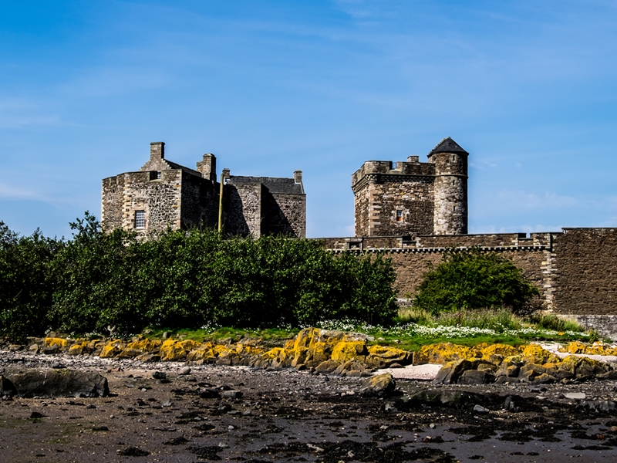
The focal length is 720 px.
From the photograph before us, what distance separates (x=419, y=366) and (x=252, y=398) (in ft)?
22.6

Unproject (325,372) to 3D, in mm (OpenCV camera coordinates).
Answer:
(516, 4183, 21422)

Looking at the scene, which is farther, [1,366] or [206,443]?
[1,366]

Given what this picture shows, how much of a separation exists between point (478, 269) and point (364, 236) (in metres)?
8.56

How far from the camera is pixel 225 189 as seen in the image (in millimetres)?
52281

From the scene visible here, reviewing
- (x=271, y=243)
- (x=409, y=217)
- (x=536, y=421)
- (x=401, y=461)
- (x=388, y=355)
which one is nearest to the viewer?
(x=401, y=461)

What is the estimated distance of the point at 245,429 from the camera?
12.9 meters

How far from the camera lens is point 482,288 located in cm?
3638

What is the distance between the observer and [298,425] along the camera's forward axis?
13172mm

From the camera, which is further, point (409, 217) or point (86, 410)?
point (409, 217)

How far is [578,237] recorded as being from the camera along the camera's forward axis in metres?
39.5

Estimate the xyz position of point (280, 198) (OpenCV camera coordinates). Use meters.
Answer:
(-2.11, -2.46, 54.03)

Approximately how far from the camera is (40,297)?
34.9 m

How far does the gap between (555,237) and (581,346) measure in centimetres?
1482

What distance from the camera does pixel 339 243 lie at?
42812 millimetres

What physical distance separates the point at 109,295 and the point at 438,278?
54.7 ft

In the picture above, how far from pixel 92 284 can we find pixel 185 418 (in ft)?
70.0

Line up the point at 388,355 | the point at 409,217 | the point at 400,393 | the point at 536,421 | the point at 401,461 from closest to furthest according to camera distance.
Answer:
the point at 401,461 → the point at 536,421 → the point at 400,393 → the point at 388,355 → the point at 409,217

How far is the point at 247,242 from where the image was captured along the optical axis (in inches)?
1361

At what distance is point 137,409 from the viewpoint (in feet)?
48.2

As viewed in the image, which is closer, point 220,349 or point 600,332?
point 220,349

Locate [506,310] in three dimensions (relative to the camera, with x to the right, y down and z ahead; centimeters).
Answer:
(957, 383, 3488)

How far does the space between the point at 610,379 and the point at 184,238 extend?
70.6 feet
